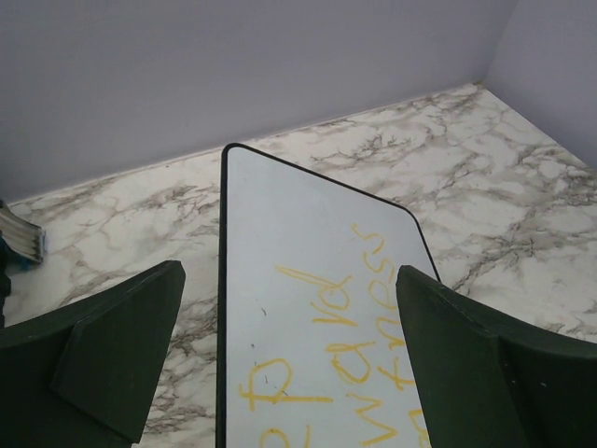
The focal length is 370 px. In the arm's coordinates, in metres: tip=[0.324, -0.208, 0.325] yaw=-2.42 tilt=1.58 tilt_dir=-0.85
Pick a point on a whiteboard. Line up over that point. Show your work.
Whiteboard: at (315, 364)
Going straight down, the gripper lands at: (284, 389)
Offset right in the picture: about 0.025 m
Offset up in the picture: about 0.025 m
Picture right, in the arm's axes = (cos(yaw), sin(yaw)) = (cos(-2.42), sin(-2.42)) = (-0.751, -0.661)
Picture up, in the arm's axes = (-sin(yaw), cos(yaw)) = (0.661, -0.751)
Move = offset right * picture right + offset up * picture up = 0.025 * (-0.751, -0.661) + 0.025 * (0.661, -0.751) = (-0.002, -0.035) m
Target = tip + move = (0.324, -0.208) + (-0.002, -0.035) = (0.322, -0.243) m
Distance to move = sqrt((-0.002)^2 + (-0.035)^2) = 0.035 m
Already lined up (within 0.02 m)? 0.035 >= 0.02, so no
